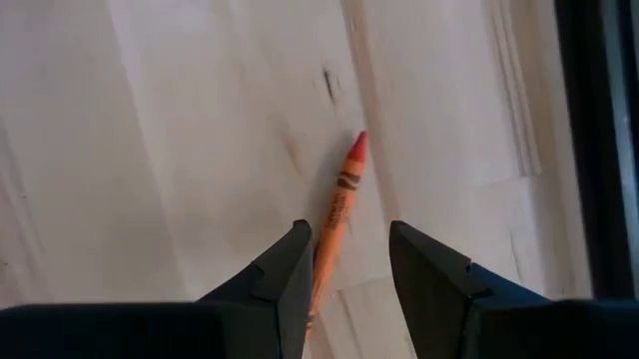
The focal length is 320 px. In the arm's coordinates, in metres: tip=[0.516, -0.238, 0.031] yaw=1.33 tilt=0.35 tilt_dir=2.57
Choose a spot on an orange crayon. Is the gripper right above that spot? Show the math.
Orange crayon: pixel (340, 203)
Spot straight below the gripper: (346, 224)
Gap right in the image ≈ -0.002 m
Gap up in the image ≈ 0.008 m
Image right, in the arm's axes = (cos(yaw), sin(yaw)) = (cos(1.33), sin(1.33)) = (0.238, 0.971)
Image up, in the arm's axes = (-sin(yaw), cos(yaw)) = (-0.971, 0.238)
Move = gap right × image right + gap up × image up = -0.002 × (0.238, 0.971) + 0.008 × (-0.971, 0.238) = (-0.008, 0.000) m
Target = tip + move = (0.516, -0.238) + (-0.008, 0.000) = (0.508, -0.238) m
Distance to move = √((-0.008)² + 0.000²) = 0.008 m
Lined up (within 0.02 m)? 0.008 < 0.02, so yes
